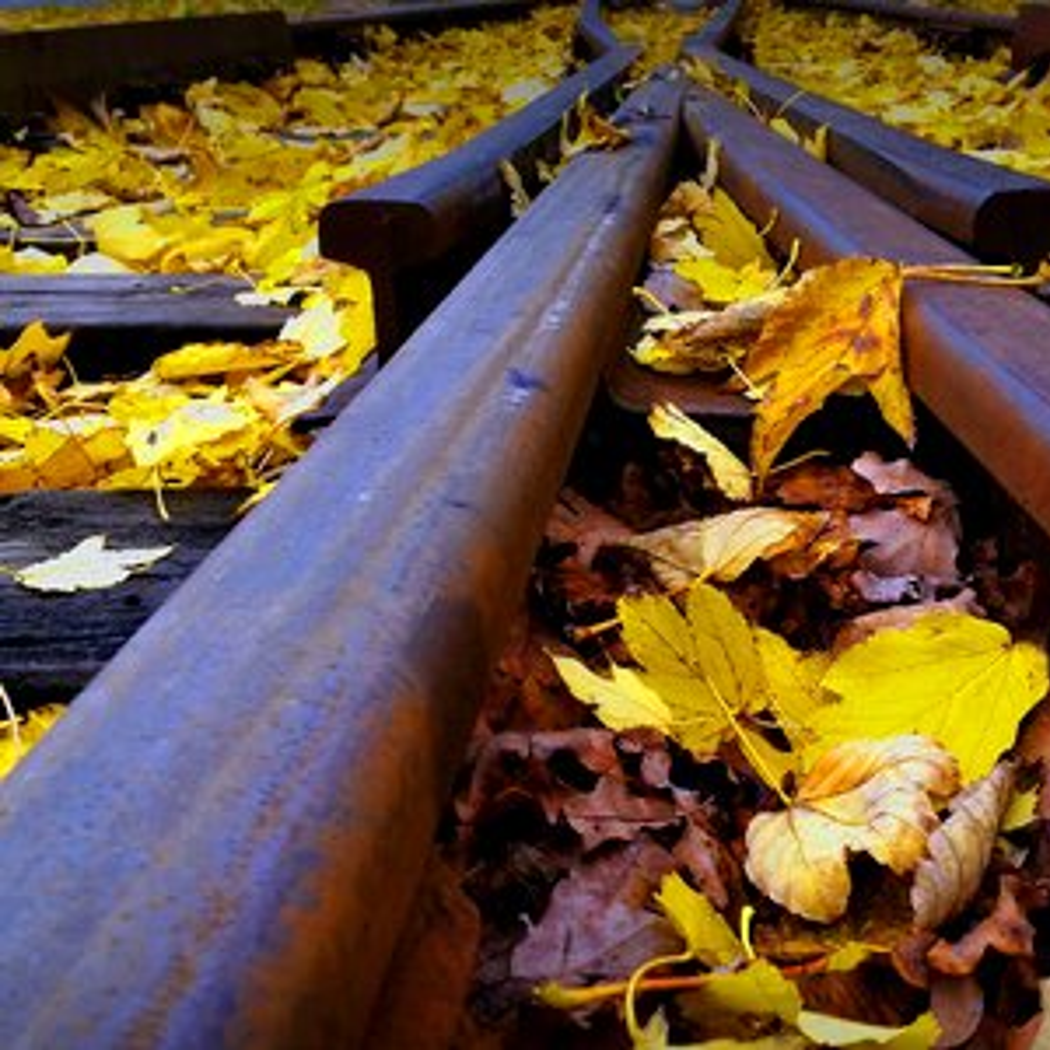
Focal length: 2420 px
the decaying brown leaf at [960, 848] depth estimate: 85.2 centimetres
Euclidean the point at [859, 586]–the decaying brown leaf at [960, 848]: 22.4 centimetres
the yellow maple leaf at [687, 677] depth: 95.6 centimetres
the point at [859, 586] depth (from camera): 105.6 centimetres
lens-to-point at [260, 838] distance: 67.8 centimetres
